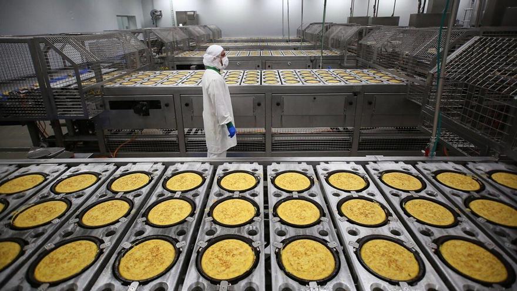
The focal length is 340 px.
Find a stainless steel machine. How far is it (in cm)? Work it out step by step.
Position in the image: (265, 114)
Edge pixels: (96, 119), (418, 114)
Size in the image = sqrt((418 - 96)^2 + (119 - 114)^2) = 322 px
True size: about 414.5 cm
Depth = focal length * true size / size in the image = 340 * 414.5 / 322 = 437.7 cm
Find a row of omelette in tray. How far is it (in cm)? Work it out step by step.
Position in the image: (258, 78)
Edge pixels: (108, 83), (399, 78)
Size in the image = sqrt((399 - 108)^2 + (83 - 78)^2) = 291 px
True size: about 409.5 cm
Depth = focal length * true size / size in the image = 340 * 409.5 / 291 = 478.5 cm
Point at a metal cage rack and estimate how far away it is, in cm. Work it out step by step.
Position in the image: (408, 47)
Edge pixels: (357, 52), (472, 34)
Size in the image = sqrt((472 - 357)^2 + (52 - 34)^2) = 116 px
True size: about 143.0 cm
Depth = focal length * true size / size in the image = 340 * 143.0 / 116 = 419.1 cm
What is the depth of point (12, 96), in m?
3.684
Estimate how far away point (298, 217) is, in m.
1.871
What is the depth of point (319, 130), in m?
4.589
